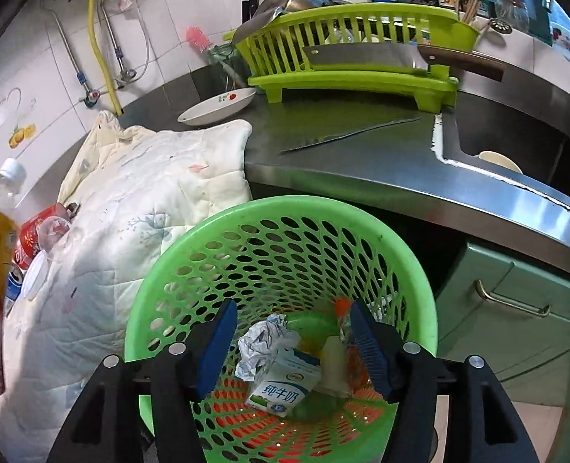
The spot at 270,406 appears at a camera distance of 26cm.
The spot at 418,176 appears at a camera distance of 19cm.
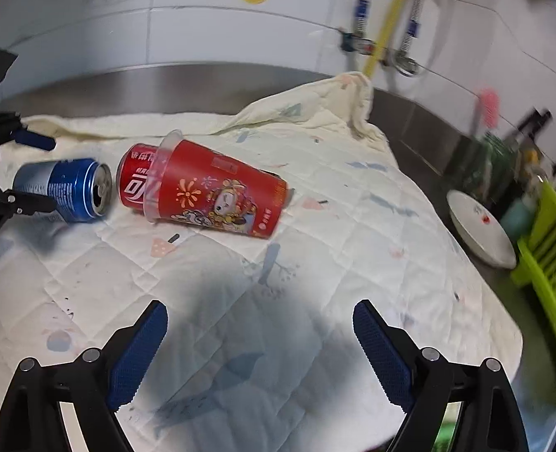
The spot at 316,119 appears at a camera distance of 47cm.
The spot at 280,311 appears at a camera distance of 20cm.
